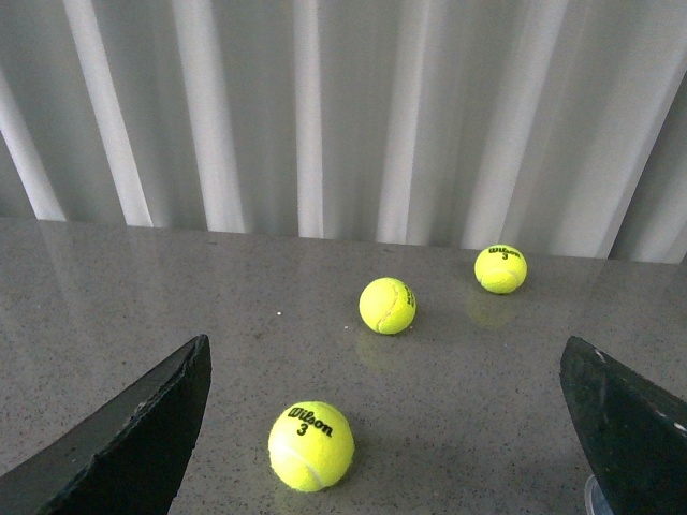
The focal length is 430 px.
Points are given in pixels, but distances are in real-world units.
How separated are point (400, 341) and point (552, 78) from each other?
1.324 feet

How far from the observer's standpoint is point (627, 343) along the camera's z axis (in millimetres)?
528

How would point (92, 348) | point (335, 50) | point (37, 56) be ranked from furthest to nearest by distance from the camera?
point (37, 56)
point (335, 50)
point (92, 348)

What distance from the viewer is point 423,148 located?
626 mm

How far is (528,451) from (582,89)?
1.583 ft

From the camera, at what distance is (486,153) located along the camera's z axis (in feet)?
2.096

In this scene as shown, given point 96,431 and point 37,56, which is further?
point 37,56

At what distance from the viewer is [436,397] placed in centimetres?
43.7

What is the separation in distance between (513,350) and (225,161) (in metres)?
0.486

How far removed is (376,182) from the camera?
0.679m

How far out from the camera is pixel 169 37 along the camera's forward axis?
1.914 feet

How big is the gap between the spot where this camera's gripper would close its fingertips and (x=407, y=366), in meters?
0.389

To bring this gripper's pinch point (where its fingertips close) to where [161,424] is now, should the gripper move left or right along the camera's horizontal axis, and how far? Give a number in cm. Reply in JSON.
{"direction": "left", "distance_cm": 4.2}

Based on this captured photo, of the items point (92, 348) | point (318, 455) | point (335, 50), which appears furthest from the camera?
point (335, 50)

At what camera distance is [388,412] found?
16.44 inches

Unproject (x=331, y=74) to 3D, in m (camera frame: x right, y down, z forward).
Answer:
(-0.016, -0.255, 0.576)

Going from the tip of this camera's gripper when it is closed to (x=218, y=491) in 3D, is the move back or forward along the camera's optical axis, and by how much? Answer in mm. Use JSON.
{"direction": "forward", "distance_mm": 240}

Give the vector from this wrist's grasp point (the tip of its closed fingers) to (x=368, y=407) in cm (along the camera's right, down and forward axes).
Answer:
(1.6, 12.0, 32.0)

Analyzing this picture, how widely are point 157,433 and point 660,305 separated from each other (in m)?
0.724

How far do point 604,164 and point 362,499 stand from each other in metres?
0.576

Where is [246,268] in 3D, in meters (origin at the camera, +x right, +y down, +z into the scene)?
(-0.142, 0.007, 0.630)

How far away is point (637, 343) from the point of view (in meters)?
0.529

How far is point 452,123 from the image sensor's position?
61.9 centimetres

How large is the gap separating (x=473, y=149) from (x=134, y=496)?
652 mm

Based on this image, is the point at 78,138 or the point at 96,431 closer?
the point at 96,431

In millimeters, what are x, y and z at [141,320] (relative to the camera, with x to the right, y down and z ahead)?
(-246, 69, 520)

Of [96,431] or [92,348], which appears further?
[92,348]
